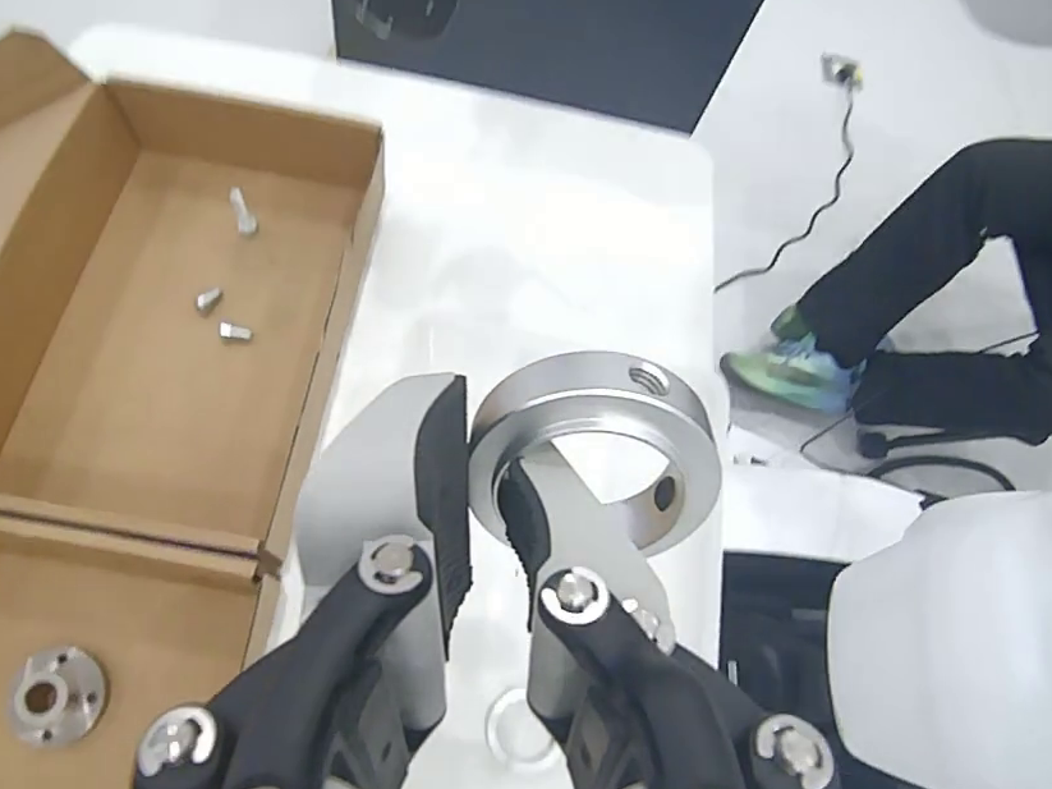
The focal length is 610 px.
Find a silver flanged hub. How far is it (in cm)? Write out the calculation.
Location: (55, 695)
Opposite edges: (58, 648), (58, 746)
Apparent size = 746 - 648 = 98 px
Actual size ≈ 5.5 cm
Depth = focal length · actual size / apparent size = 610 · 5.5 / 98 = 34.2 cm
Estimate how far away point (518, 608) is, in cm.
40.2
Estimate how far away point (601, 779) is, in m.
0.082
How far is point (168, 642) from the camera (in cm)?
36.9
